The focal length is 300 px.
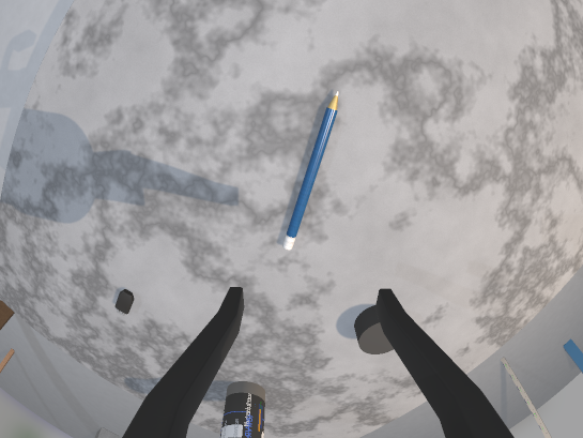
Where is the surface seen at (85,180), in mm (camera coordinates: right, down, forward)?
(-154, -28, 185)

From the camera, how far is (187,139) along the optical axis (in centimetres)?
17.7

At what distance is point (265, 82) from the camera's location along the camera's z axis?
164mm

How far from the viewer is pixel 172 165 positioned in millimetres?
184

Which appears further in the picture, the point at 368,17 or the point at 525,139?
the point at 525,139

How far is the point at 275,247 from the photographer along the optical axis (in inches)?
8.33

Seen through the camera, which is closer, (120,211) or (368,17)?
(368,17)

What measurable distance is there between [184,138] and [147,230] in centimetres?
7.6

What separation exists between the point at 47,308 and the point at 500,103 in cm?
46.4

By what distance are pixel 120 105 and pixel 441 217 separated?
240 millimetres

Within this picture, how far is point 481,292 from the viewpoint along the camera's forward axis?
24.0cm

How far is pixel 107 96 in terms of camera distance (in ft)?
0.530

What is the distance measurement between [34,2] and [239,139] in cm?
144.7

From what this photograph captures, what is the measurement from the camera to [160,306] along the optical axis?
0.235 meters

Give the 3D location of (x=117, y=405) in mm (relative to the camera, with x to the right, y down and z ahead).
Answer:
(-1404, 1505, 1796)

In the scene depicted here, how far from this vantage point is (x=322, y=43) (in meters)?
0.155

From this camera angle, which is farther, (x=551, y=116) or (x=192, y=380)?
(x=551, y=116)
